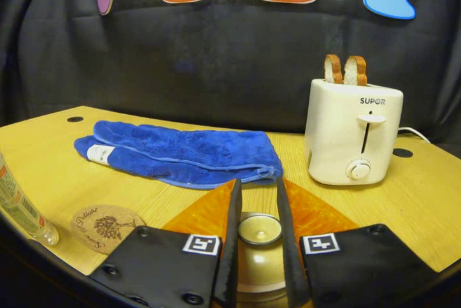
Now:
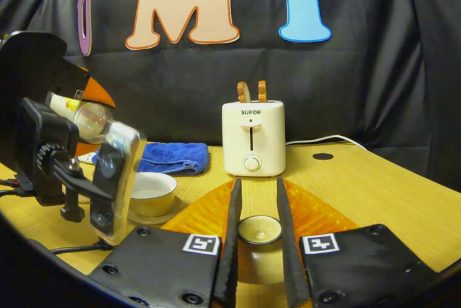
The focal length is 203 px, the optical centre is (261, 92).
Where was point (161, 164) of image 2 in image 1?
[219, 170]
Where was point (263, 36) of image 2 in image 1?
[344, 2]
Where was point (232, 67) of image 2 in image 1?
[307, 34]
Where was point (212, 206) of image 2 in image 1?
on the gripper
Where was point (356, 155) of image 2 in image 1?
[430, 152]
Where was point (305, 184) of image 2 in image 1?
[412, 192]
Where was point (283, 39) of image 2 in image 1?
[368, 10]
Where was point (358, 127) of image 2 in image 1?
[429, 120]
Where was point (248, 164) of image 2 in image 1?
[357, 172]
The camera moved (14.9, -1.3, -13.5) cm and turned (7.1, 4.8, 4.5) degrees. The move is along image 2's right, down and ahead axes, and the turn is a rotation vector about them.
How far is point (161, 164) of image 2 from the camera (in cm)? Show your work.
In image 1: (219, 170)
Lens distortion: too large to triangulate
Estimated depth ≈ 39.1 cm
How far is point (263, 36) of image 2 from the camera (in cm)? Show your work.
In image 1: (344, 2)
Lens distortion: too large to triangulate
Estimated depth ≈ 61.3 cm
